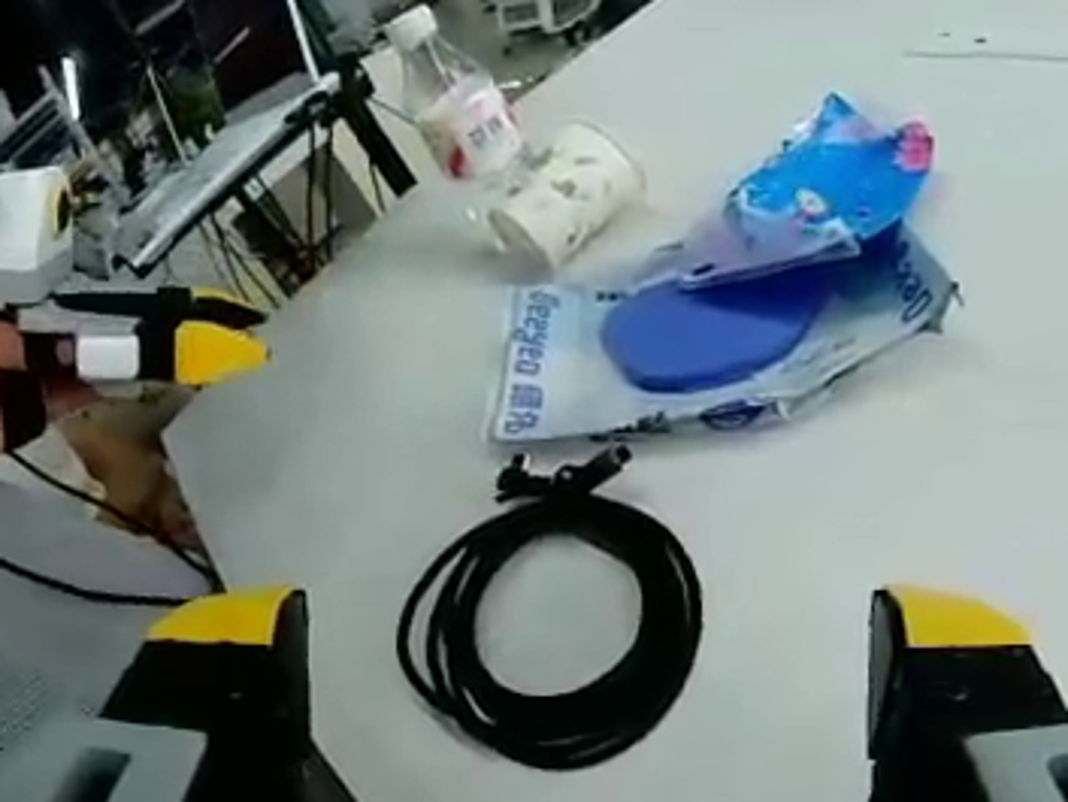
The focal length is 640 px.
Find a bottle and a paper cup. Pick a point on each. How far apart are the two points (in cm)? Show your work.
Bottle: at (458, 104), depth: about 37.6 cm
Paper cup: at (585, 180), depth: about 37.3 cm
Gap across the image: about 9.3 cm
Depth gap = 37.6 - 37.3 = 0.3 cm
Total distance = sqrt(gap across the image^2 + depth gap^2) = sqrt(9.3^2 + 0.3^2) = 9.3 cm
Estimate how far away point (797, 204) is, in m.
0.279
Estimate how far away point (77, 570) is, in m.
0.243
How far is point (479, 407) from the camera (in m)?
0.329
